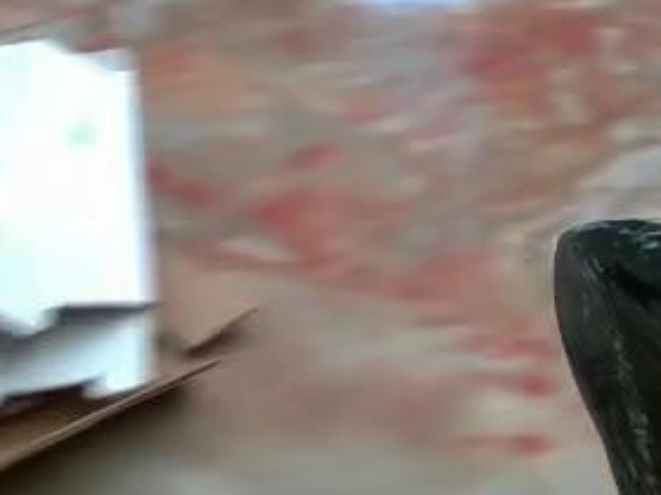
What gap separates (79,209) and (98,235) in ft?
0.06

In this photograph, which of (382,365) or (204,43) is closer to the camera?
(382,365)

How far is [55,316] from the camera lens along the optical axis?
262 mm

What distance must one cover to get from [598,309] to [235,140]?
14.14 inches

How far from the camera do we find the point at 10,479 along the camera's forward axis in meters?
0.24

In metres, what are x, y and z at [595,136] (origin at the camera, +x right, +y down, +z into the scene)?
(0.105, -0.046, 0.406)

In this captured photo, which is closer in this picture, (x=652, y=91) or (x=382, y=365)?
(x=382, y=365)

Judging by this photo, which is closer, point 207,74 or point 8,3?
point 207,74

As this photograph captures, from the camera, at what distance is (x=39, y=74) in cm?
43.5

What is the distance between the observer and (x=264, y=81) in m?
0.51

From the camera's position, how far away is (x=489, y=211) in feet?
1.17

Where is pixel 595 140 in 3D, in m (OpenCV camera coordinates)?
(0.104, -0.044, 0.404)

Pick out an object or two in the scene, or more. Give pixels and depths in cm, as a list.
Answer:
- white packet (20, 185): 30.2 cm

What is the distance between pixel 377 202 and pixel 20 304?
0.521 ft

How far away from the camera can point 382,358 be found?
28.2 cm

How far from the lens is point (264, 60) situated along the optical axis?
1.800 feet

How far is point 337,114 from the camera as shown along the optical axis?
0.46 metres

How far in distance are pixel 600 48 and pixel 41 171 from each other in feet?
0.99
